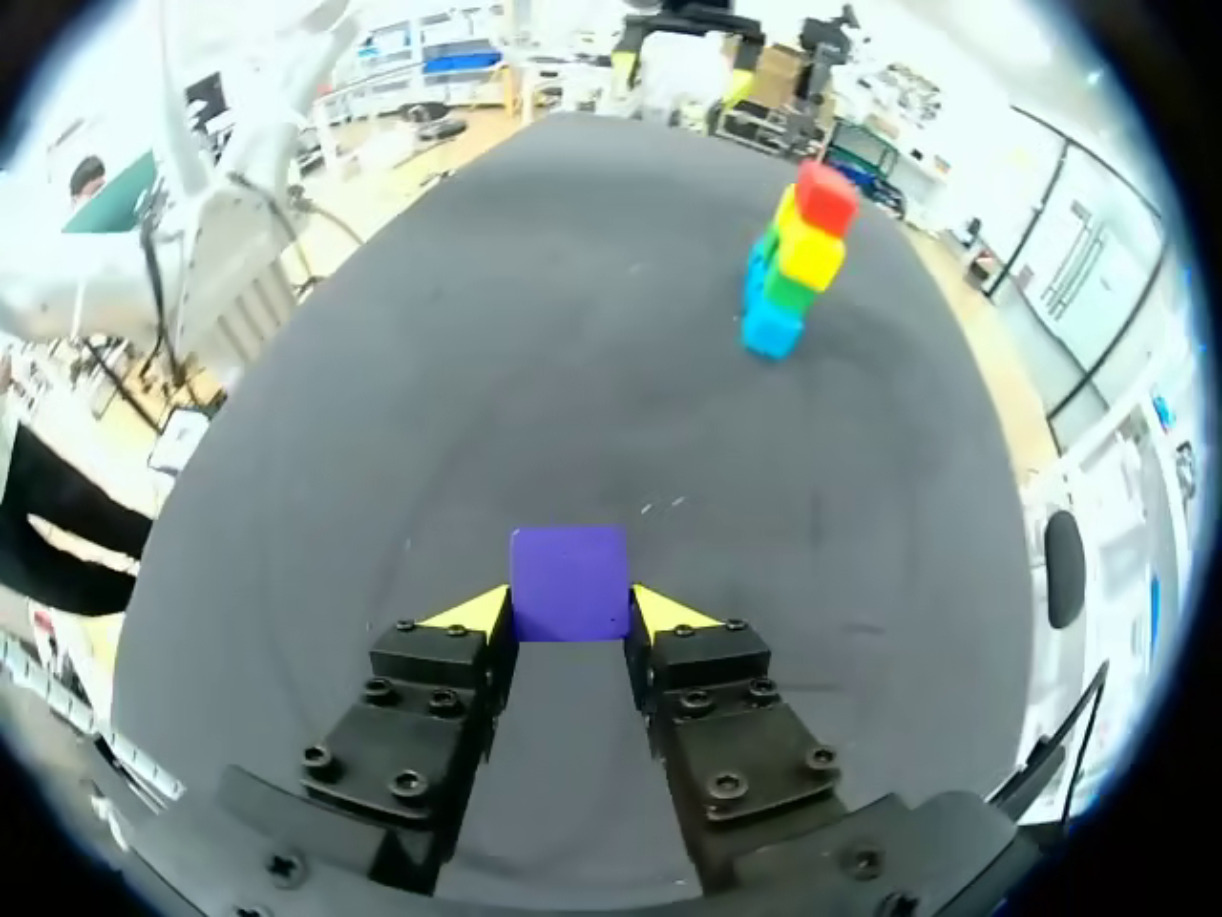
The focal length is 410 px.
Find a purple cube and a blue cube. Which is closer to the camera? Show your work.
Purple cube: pixel (569, 583), depth ≈ 9.3 cm
Blue cube: pixel (770, 329), depth ≈ 23.5 cm
Compare the depths: 9.3 < 23.5
Answer: purple cube
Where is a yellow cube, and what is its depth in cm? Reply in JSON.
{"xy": [812, 256], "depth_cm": 18.9}
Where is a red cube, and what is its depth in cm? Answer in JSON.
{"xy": [825, 195], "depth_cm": 16.6}
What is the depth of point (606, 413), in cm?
21.8
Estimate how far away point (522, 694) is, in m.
0.14
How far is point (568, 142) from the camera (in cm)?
45.7
